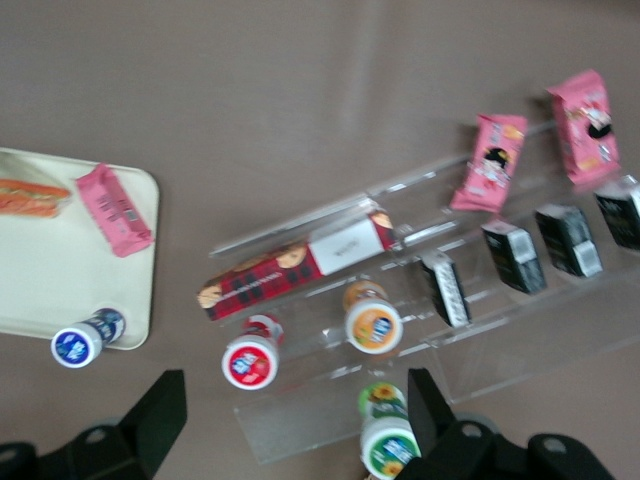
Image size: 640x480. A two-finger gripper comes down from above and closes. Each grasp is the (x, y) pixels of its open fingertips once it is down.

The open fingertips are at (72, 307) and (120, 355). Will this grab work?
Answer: Yes

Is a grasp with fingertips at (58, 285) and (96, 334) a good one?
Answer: No

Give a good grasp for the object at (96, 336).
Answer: [[70, 316], [104, 360]]

